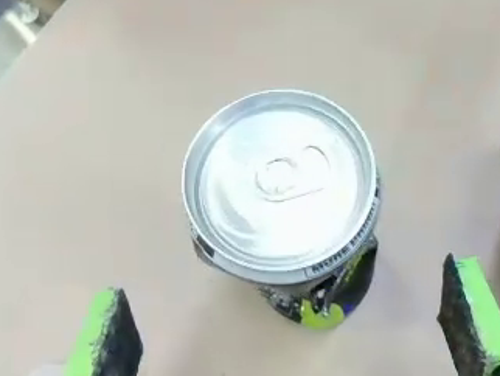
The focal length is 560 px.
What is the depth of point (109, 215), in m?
0.29
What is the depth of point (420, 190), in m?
0.28
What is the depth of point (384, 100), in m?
0.30
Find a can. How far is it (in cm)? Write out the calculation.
Position in the image: (281, 181)
Endpoints: (237, 277), (349, 115)
Size in the image = sqrt((349 - 237)^2 + (277 - 115)^2) = 197 px
Real size ≈ 5.4 cm
Depth = focal length * real size / size in the image = 560 * 5.4 / 197 = 15.4 cm
